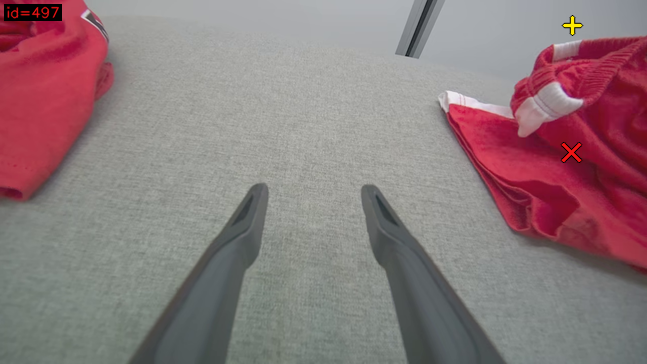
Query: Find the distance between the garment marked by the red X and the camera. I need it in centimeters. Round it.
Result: 16 cm from the camera.
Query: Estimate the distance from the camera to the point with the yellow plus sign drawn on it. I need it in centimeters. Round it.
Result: Estimated at 58 cm.
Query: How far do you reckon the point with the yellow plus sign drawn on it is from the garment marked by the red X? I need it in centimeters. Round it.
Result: Estimated: 71 cm.
